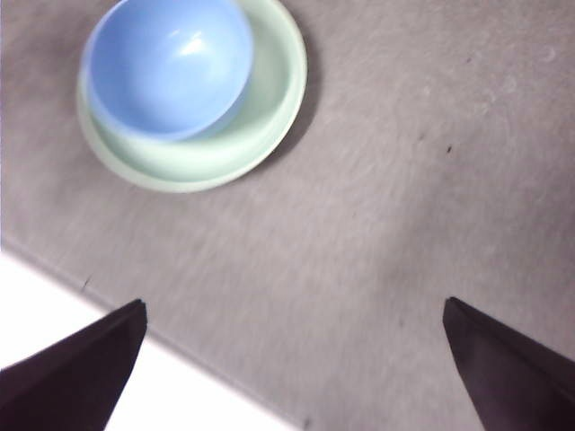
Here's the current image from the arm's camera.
Q: Quick sanity check: the bowl at pixel <168, 65> more than 23 in out from the camera?
A: no
Q: Less than 7 in from the camera: is that where the point at <552, 222> is?
A: no
Q: What's the range from the camera to the point at <124, 74>? Answer in a sentence.
A: It's roughly 13.8 in from the lens.
Q: Give the depth of the point at <197, 322> relative to the camera. Tell me briefly.
A: Estimated at 13.3 in.
Q: What's the length of the vector from the point at <197, 322> to the bowl at pixel <168, 65>? Tell me briefly.
A: Just about 9.0 in.
